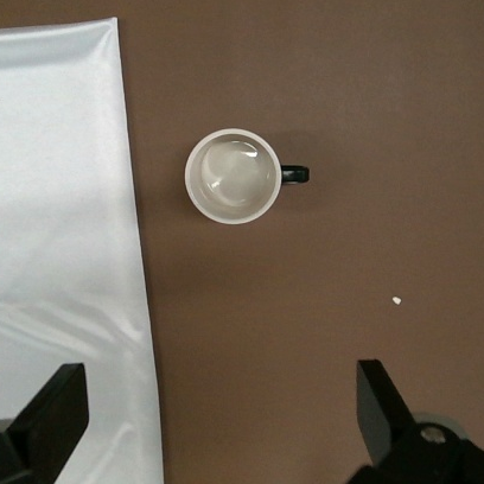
the cup separation from fingertips = 0.382 meters
